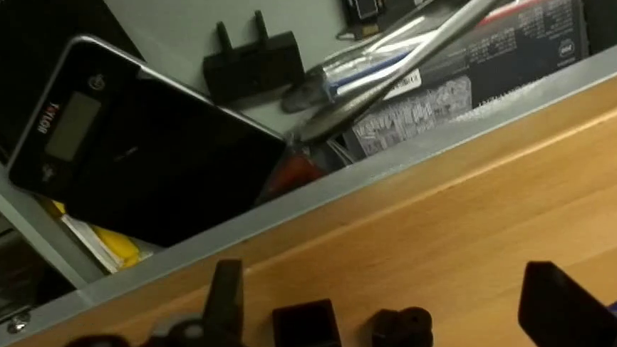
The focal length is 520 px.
1. Which is at a greater distance from the camera, pixel (427,97) or pixel (338,291)?
pixel (427,97)
2. How far away from the viewer does pixel (436,221) sit? (in millimetres) Leave out the unit.
361
3. Give me the range from the camera to pixel (219,304). (in millimetres) Leave out the unit.
127
4. What distance separates pixel (110,102) from the camera? (in millimetres) Leave out the unit.
407
5. Can you tell how far pixel (308,149) is from the camera? (in millimetres) Leave out the unit.
450
